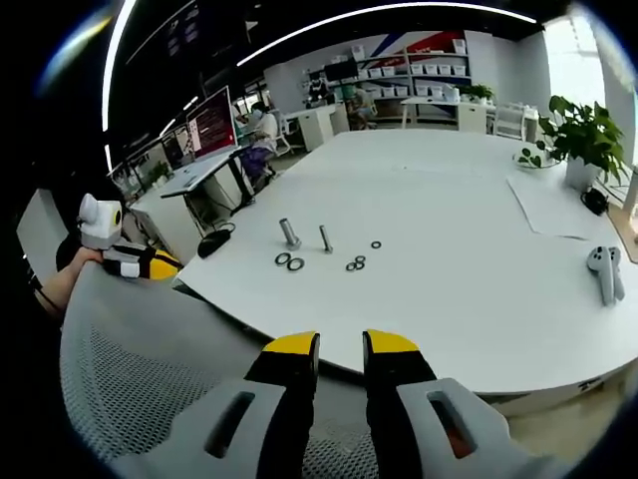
(1) At what distance from the camera does the loose washers at (289,263) appear?
Solution: around 405 mm
(2) Is point (281,238) more in the foreground than point (159,207)?
Solution: yes
(3) Say whether point (428,94) is located less than 1600 mm from the camera that shot this.
Solution: no
(4) between point (454,172) and point (229,374) which is further from camera
Solution: point (454,172)
